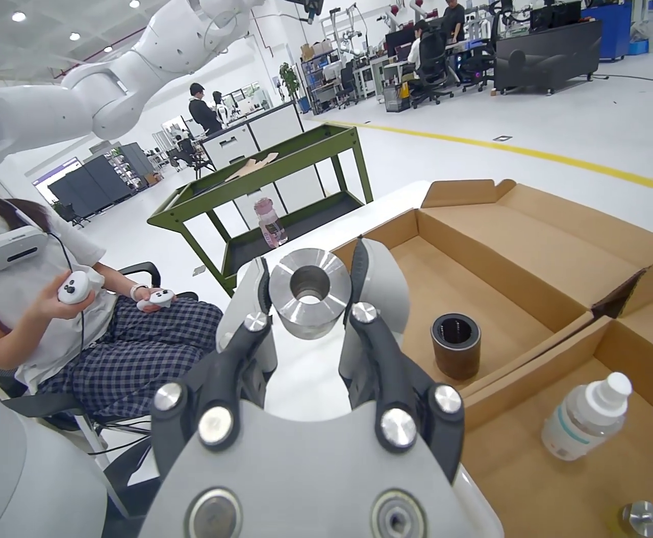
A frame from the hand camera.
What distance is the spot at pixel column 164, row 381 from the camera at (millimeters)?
The camera is 602mm from the spot at pixel column 164, row 381.
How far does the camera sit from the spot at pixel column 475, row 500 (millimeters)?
About 150mm from the camera.
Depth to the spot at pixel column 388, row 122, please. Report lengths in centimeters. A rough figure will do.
That's 376cm.
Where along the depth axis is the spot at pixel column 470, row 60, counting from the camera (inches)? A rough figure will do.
I'd say 145in.
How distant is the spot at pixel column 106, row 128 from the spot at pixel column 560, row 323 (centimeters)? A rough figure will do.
I get 76cm.
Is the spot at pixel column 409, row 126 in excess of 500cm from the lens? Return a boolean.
False
